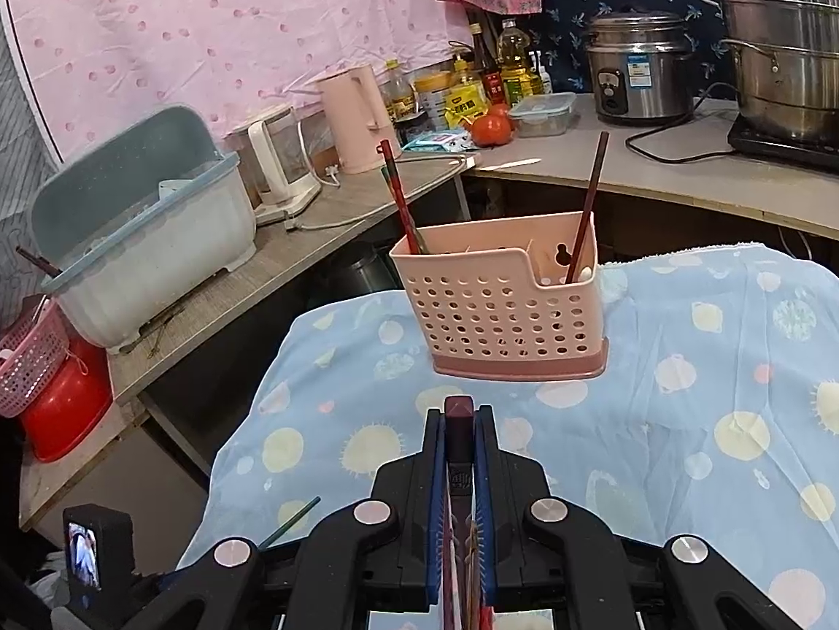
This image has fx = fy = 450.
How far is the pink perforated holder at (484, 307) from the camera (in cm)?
45.0
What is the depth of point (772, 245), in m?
0.594
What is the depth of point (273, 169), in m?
0.809
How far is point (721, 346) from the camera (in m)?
0.397
